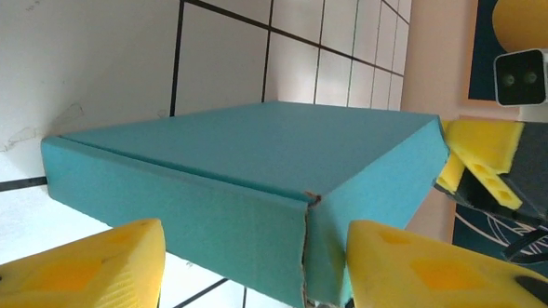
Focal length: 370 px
tcp to the paper box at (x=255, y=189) along the approach axis, how far
Around 15 mm
